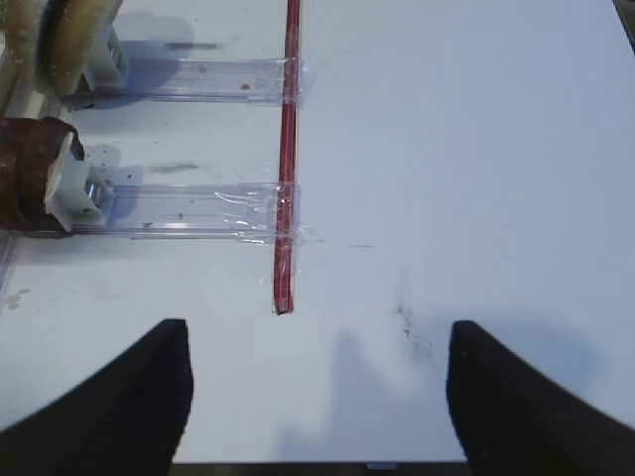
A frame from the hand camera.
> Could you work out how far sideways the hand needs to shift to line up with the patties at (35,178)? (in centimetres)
14.1 cm left
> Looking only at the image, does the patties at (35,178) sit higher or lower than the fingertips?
higher
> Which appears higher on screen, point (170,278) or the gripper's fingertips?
point (170,278)
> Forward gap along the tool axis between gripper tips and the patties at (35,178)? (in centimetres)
13.7 cm
